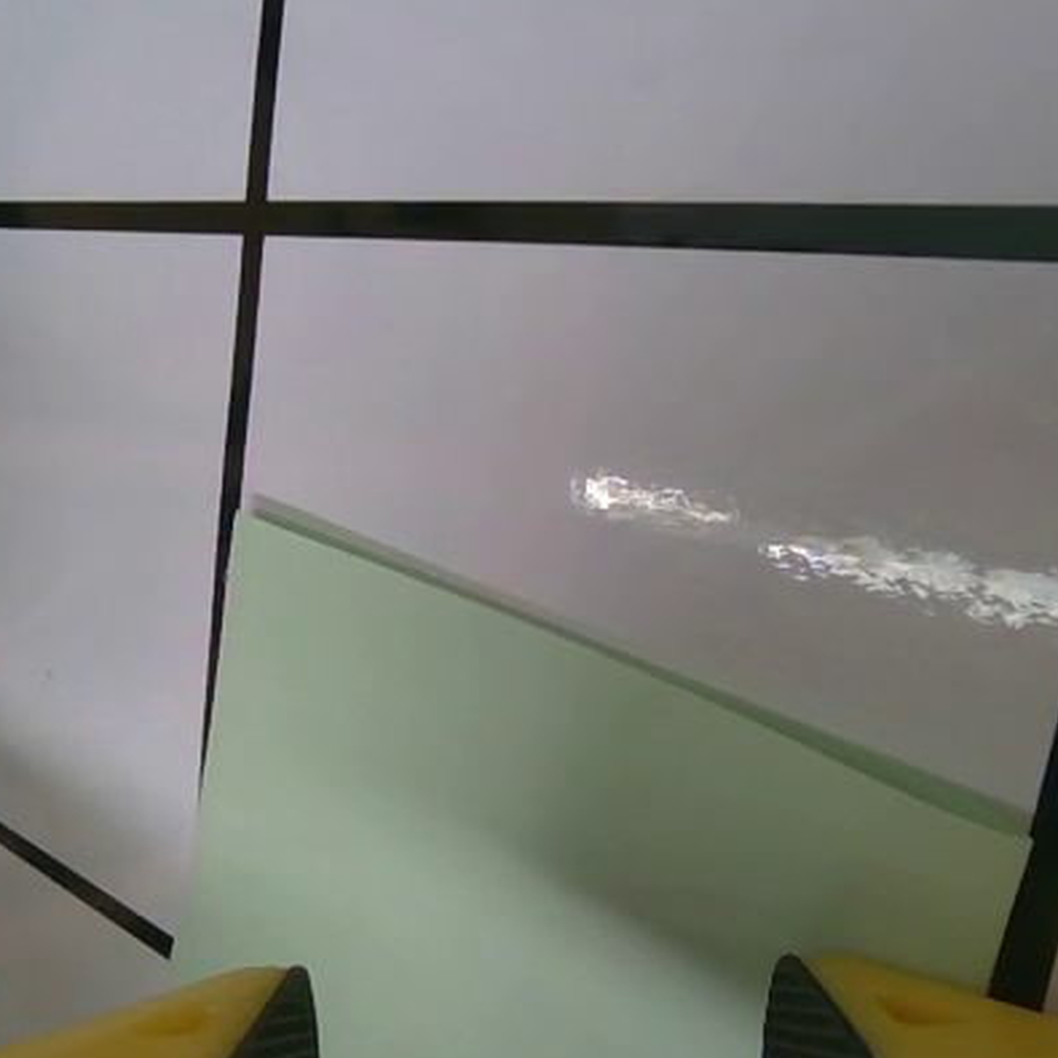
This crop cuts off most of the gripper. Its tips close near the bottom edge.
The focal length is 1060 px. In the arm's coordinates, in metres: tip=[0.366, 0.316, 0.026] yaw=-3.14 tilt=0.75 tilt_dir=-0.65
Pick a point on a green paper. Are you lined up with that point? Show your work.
Green paper: at (537, 863)
Spot straight below the gripper: (628, 970)
Gap right in the image ≈ -0.010 m
Gap up in the image ≈ 0.009 m
Image right, in the arm's axes = (cos(yaw), sin(yaw)) = (cos(-3.14), sin(-3.14)) = (-1.000, -0.002)
Image up, in the arm's axes = (-sin(yaw), cos(yaw)) = (0.002, -1.000)
Move = gap right · image right + gap up · image up = -0.010 · (-1.000, -0.002) + 0.009 · (0.002, -1.000) = (0.010, -0.009) m
Goal = tip + move = (0.366, 0.316) + (0.010, -0.009) = (0.376, 0.307) m
Length of the move = √(0.010² + (-0.009)²) = 0.013 m
Lined up (within 0.02 m)? 0.013 < 0.02, so yes
